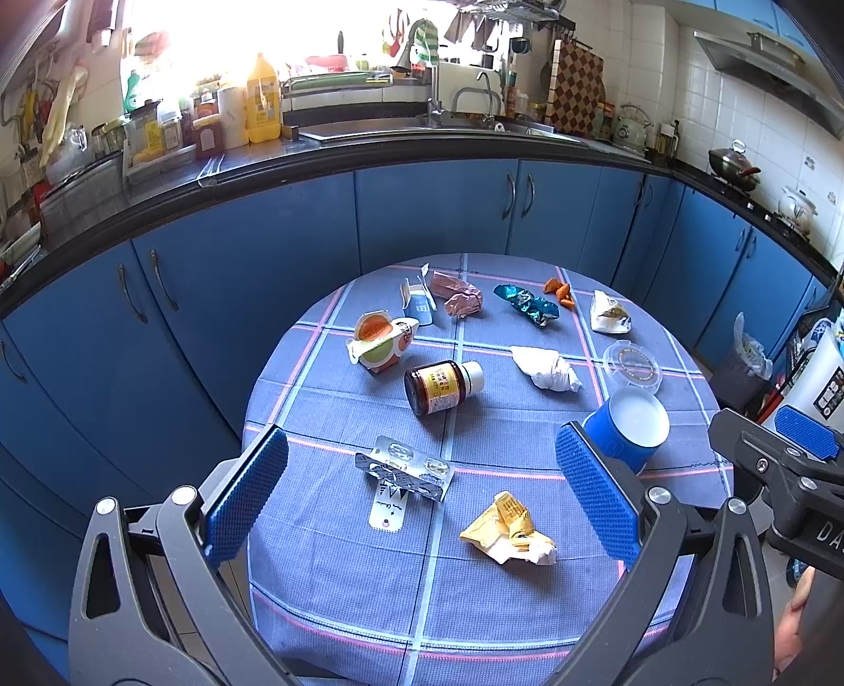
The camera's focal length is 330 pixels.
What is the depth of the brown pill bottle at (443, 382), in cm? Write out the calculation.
Physical size ≈ 4.1 cm
Edge pixels: (438, 362), (451, 407)
Size in pixels = sqrt((451 - 438)^2 + (407 - 362)^2) = 47 px
Distance from the camera = focal length * physical size / size in pixels = 330 * 4.1 / 47 = 28.8 cm
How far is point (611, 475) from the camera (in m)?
0.076
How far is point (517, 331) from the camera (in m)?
0.392
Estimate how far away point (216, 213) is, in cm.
38.0
